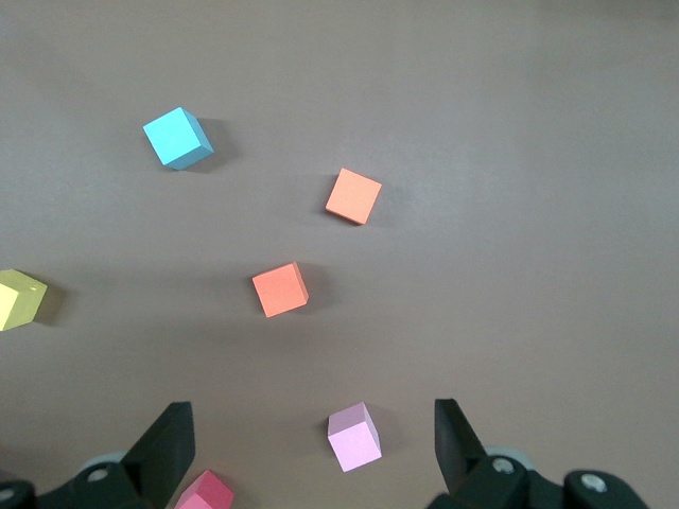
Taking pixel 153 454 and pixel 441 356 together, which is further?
pixel 441 356

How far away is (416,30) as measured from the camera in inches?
23.78

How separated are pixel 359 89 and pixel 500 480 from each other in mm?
594

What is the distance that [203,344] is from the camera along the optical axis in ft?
2.082

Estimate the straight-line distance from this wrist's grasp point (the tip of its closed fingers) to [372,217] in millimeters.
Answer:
478

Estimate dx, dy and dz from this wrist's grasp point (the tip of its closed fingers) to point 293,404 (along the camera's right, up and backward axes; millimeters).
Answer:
(-65, -173, -479)

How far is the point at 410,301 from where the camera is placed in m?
0.633

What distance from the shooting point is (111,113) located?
608mm

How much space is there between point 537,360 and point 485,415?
0.120 metres

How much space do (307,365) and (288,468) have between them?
172 millimetres

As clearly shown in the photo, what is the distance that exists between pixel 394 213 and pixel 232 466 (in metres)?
0.473

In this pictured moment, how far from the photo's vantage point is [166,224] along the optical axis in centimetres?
62.0

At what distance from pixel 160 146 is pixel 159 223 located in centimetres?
12.3

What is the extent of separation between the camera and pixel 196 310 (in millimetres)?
631

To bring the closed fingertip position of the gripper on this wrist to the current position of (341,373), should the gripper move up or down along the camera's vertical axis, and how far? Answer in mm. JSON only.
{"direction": "down", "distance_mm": 124}

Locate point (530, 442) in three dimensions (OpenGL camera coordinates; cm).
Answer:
(30.3, -29.9, -65.2)

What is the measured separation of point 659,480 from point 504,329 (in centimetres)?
35.9

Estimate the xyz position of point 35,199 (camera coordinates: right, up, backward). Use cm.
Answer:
(-46.4, 8.5, -61.6)

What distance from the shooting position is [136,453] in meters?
0.113

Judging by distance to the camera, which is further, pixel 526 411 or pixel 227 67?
pixel 526 411

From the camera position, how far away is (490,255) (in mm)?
629

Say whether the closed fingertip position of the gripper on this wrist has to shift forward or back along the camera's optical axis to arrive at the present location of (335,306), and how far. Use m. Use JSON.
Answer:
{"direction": "forward", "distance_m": 0.469}

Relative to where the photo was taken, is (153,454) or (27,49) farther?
(27,49)

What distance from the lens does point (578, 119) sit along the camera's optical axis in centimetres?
61.5

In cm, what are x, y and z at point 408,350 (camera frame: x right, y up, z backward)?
(10.4, -14.7, -63.8)
